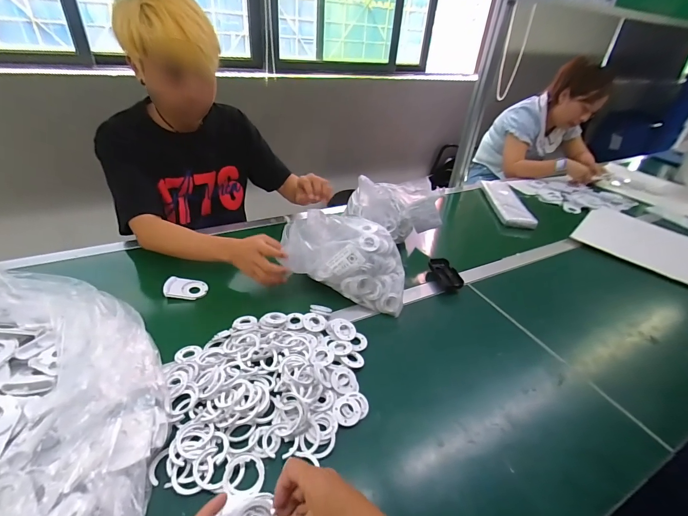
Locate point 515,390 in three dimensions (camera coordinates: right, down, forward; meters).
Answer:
(0.308, 0.238, 0.619)

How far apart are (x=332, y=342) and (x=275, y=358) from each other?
0.361ft

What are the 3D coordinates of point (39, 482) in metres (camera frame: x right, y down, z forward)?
(-0.355, 0.262, 0.403)

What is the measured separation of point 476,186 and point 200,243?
1081 millimetres

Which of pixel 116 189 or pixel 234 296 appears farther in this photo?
pixel 234 296

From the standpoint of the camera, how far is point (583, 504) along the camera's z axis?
47.2 centimetres

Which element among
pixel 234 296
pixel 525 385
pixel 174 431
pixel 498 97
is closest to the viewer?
pixel 174 431

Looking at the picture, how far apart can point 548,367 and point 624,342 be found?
223mm

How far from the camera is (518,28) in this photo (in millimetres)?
1958

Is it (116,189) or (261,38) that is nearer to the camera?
(116,189)

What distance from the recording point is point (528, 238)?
3.789 feet

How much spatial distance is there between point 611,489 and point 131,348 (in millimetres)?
728

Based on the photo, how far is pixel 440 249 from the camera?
5.324 feet

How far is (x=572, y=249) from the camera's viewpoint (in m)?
1.049

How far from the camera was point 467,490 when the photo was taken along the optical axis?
47.6cm

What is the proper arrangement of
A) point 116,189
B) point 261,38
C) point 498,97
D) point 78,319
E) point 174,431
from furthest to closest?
point 498,97, point 261,38, point 116,189, point 78,319, point 174,431

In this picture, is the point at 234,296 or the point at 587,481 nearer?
the point at 587,481

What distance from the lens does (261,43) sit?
63.38 inches

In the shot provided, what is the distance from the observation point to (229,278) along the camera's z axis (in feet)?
3.989

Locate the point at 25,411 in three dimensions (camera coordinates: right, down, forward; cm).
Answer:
(-42.4, 20.4, 46.0)

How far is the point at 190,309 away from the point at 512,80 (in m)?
2.261

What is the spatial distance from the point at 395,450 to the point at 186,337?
35.50 inches

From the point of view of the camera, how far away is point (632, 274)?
36.51 inches
